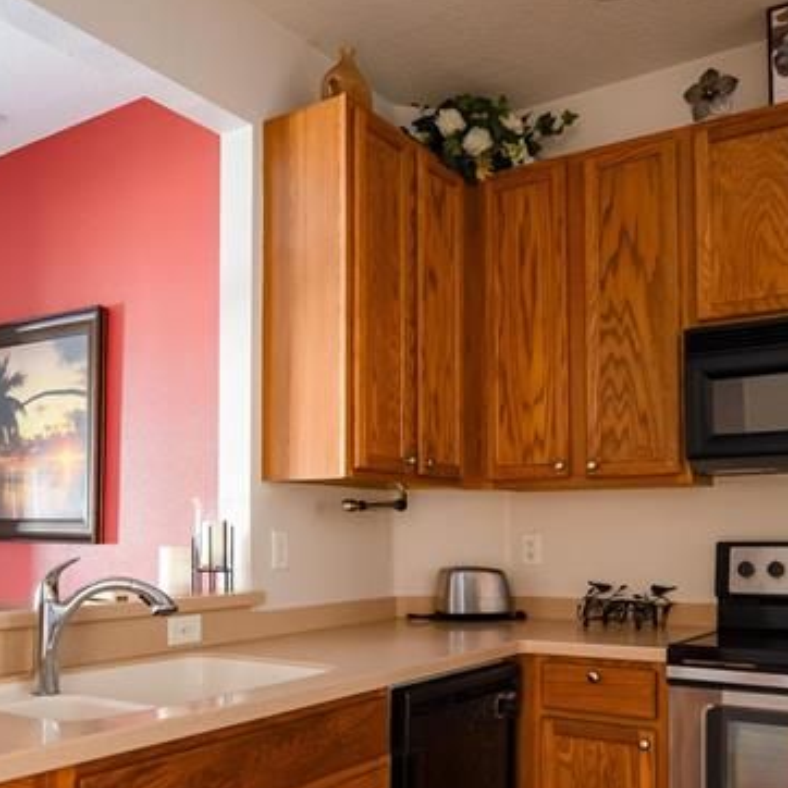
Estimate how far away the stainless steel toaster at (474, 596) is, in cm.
298.8
